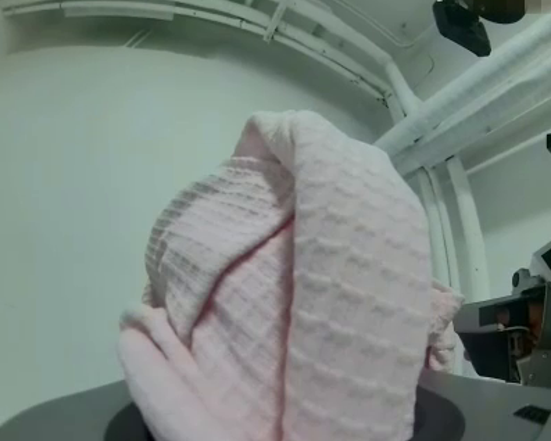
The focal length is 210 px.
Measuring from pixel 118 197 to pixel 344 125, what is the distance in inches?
59.84

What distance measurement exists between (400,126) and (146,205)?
4.066ft

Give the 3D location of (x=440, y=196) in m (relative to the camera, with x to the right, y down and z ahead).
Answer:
(0.933, -0.169, 1.011)

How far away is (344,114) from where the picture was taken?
159.1cm

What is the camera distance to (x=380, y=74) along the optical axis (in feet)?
4.481

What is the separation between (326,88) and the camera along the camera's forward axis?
5.407 ft

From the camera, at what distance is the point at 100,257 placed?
628 mm

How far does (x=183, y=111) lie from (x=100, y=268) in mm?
822

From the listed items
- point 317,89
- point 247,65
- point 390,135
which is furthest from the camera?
point 317,89

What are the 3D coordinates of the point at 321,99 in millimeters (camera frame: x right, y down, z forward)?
(341, -953, 1533)

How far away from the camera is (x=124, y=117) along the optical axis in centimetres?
85.9

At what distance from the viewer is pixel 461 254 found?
33.92 inches

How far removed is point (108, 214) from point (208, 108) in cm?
72.6

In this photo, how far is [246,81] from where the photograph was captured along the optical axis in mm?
1270

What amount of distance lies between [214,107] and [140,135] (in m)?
0.414

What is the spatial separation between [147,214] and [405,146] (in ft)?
4.179

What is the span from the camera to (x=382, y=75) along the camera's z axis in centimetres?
136.9

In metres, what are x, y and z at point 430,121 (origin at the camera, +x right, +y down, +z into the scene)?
(0.722, -0.499, 0.829)

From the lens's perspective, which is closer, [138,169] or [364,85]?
[138,169]

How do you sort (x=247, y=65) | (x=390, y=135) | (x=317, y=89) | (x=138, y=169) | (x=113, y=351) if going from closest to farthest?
1. (x=113, y=351)
2. (x=138, y=169)
3. (x=390, y=135)
4. (x=247, y=65)
5. (x=317, y=89)

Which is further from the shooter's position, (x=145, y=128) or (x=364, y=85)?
(x=364, y=85)

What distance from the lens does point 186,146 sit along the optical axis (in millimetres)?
927
